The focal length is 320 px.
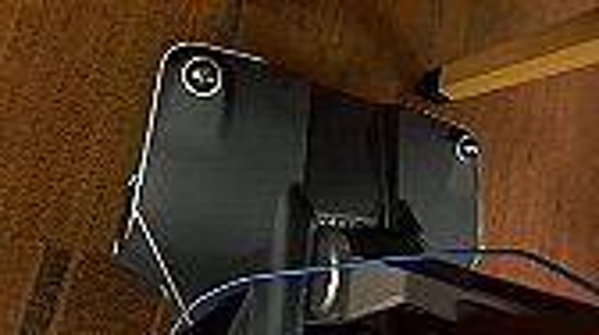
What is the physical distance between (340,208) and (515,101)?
1.066 meters

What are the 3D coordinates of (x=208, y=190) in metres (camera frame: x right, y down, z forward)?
(-0.126, 0.032, 0.449)

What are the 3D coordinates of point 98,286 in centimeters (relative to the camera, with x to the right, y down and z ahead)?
(-40.3, 24.0, 64.8)

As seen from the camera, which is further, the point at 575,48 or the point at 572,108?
the point at 572,108

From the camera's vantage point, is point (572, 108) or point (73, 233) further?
point (572, 108)

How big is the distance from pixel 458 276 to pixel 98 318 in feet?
2.225

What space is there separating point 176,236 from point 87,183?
34.5 centimetres

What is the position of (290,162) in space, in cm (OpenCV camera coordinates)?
(-1.3, -0.9, 50.0)

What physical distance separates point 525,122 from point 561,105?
10.39 inches

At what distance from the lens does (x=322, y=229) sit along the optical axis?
0.444m

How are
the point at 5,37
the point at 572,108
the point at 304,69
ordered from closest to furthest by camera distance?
1. the point at 5,37
2. the point at 304,69
3. the point at 572,108

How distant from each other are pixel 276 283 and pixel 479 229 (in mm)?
460

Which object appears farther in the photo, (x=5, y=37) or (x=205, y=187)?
(x=5, y=37)

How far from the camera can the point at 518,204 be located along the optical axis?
1245 mm

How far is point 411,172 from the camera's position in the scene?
609 mm

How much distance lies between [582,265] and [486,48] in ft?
3.519

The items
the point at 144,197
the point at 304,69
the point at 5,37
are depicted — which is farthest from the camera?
the point at 304,69

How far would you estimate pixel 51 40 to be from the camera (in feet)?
2.056

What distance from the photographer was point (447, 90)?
37.91 inches

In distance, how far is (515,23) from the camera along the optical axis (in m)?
1.235

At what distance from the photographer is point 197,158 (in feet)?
1.475

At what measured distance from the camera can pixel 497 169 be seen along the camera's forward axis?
3.911 feet

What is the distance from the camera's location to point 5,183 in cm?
59.4
